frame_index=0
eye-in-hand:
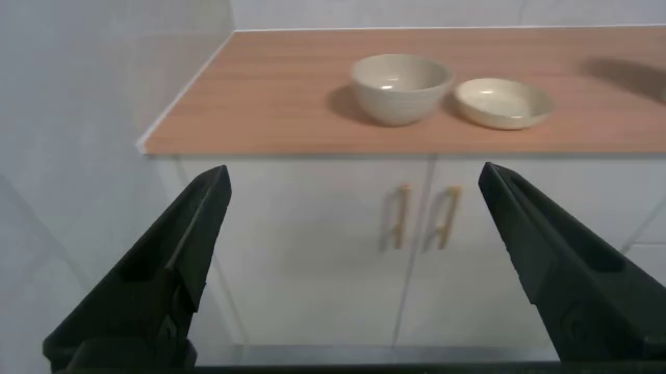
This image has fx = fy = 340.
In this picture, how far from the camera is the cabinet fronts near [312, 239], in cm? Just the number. 64.4
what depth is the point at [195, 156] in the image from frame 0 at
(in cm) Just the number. 50.8
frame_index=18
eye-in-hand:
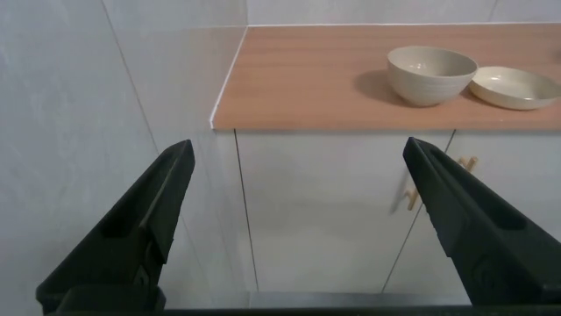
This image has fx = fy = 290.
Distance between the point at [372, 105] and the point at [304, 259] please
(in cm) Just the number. 50.2
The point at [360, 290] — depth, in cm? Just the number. 97.1
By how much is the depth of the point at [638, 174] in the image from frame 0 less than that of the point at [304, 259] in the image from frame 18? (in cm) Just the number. 29.9
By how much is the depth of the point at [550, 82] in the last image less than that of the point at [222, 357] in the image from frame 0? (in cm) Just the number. 31.2
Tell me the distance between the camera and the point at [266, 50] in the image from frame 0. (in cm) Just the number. 79.4
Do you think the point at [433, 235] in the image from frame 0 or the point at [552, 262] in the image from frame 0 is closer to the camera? point at [552, 262] in the image from frame 0
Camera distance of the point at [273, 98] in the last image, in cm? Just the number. 53.1
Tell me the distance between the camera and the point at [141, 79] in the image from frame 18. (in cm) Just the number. 26.4
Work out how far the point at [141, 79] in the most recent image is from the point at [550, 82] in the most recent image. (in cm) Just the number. 67.1
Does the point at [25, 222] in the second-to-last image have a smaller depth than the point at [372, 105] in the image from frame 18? yes
